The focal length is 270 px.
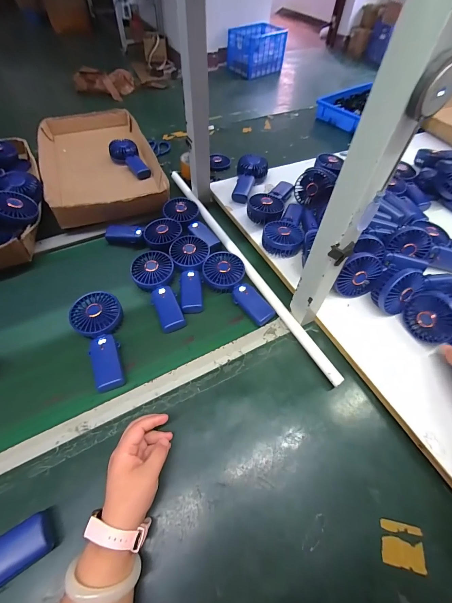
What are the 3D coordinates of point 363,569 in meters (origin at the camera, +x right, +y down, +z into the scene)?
(0.165, 0.322, 0.327)

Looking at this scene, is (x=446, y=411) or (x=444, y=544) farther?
(x=446, y=411)

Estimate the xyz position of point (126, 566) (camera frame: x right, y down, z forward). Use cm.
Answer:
(-10.6, 28.4, 29.1)

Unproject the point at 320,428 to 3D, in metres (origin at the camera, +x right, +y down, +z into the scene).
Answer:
(0.144, 0.193, 0.413)

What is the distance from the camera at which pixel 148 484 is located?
318 millimetres

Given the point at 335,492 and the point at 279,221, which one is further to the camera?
the point at 279,221

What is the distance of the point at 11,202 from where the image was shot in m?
0.59

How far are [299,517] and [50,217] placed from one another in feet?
2.59

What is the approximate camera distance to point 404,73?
0.692 ft

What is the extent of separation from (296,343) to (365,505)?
243 mm

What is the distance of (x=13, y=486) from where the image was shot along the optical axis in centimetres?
35.5

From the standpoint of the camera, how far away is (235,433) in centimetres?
40.7

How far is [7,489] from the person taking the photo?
1.158 feet

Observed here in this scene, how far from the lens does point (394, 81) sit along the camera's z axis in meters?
0.22

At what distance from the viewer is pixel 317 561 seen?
332 mm

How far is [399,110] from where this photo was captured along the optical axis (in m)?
0.23

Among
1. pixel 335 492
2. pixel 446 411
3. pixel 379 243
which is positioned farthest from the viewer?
pixel 379 243

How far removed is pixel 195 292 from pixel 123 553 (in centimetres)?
39.0

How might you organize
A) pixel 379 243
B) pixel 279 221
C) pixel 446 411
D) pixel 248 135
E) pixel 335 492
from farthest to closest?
1. pixel 248 135
2. pixel 279 221
3. pixel 379 243
4. pixel 446 411
5. pixel 335 492

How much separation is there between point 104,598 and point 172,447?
15.3 cm

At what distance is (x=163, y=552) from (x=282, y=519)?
0.15m

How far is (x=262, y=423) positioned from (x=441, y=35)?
1.461 feet

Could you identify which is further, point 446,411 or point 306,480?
point 446,411
